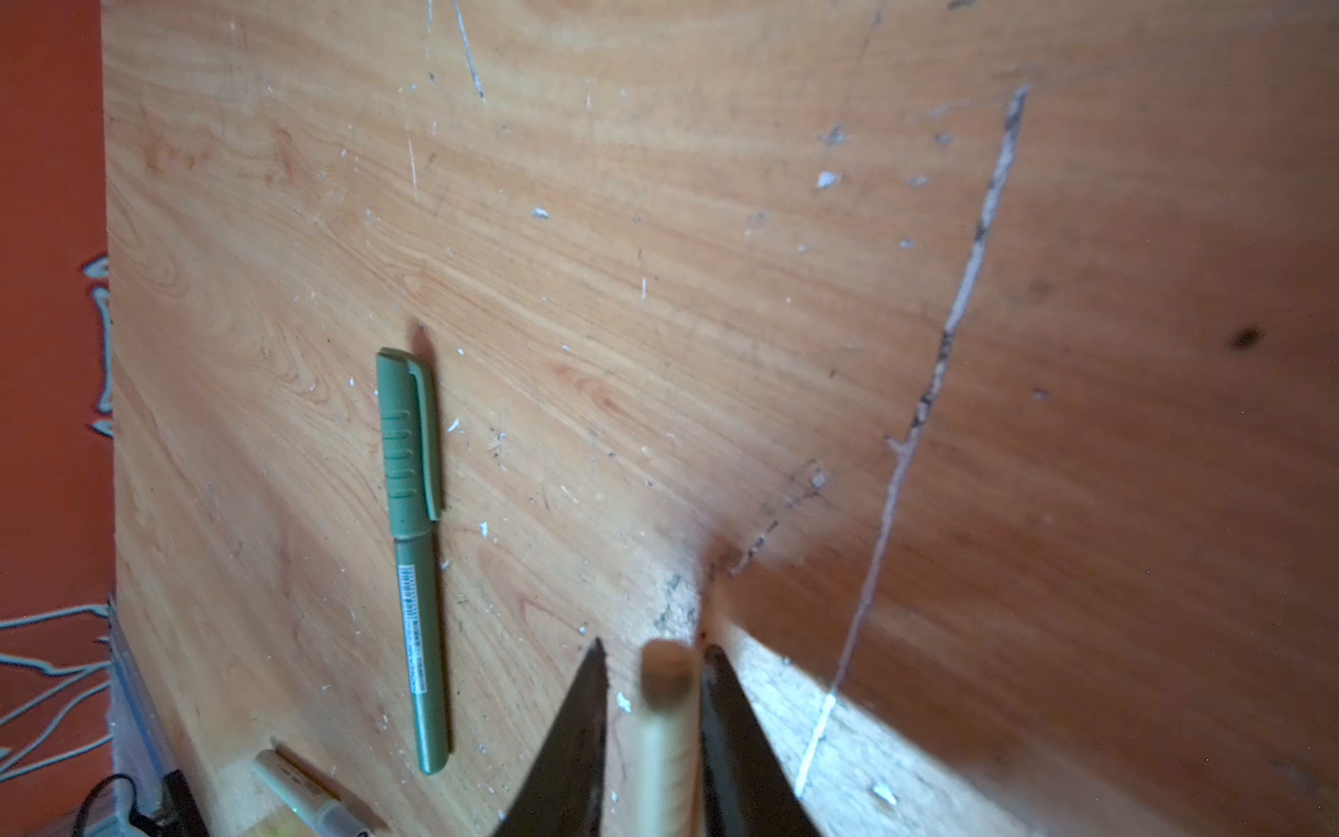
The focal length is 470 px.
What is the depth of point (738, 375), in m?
0.10
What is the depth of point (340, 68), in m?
0.17
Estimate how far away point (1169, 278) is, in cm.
6.5
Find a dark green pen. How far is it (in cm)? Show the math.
Location: (406, 393)
Opposite edges: (403, 351), (438, 770)
Size in pixels = √((438 - 403)² + (770 - 351)²) = 420 px
Actual size ≈ 13.8 cm
Depth = focal length × actual size / size in pixels = 470 × 13.8 / 420 = 15.4 cm
